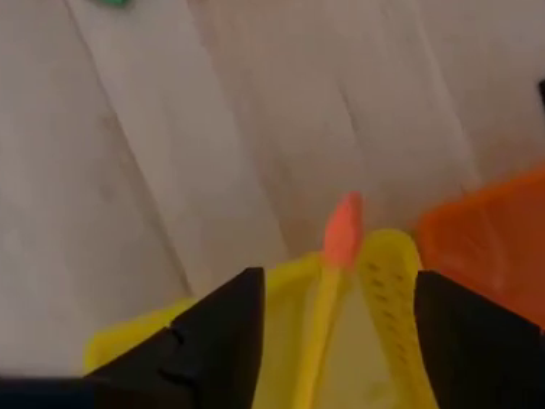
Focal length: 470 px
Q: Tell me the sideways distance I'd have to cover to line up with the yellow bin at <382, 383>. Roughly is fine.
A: 25mm to the right
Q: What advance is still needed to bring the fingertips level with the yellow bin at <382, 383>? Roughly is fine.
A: ~80mm
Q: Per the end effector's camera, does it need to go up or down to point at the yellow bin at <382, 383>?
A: down
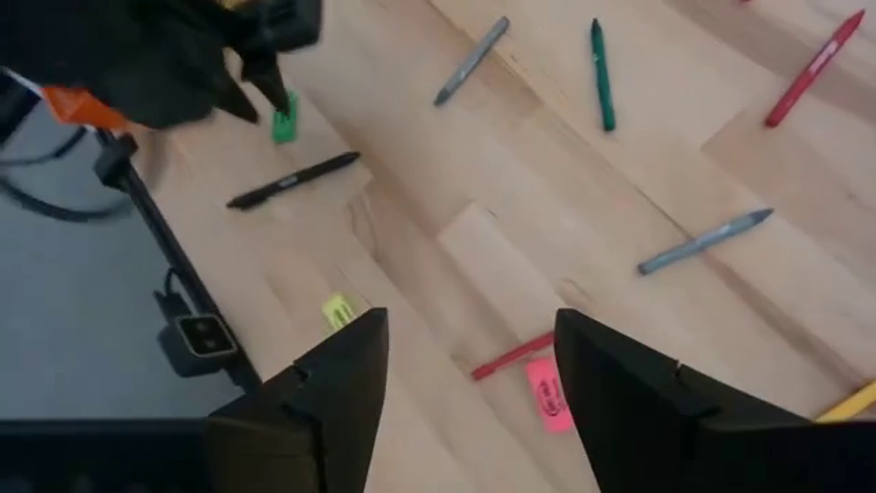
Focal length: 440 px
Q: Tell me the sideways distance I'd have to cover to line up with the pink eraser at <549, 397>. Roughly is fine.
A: 69mm to the right
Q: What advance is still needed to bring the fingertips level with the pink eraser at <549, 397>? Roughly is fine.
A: ~156mm
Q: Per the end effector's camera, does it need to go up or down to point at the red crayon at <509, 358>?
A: down
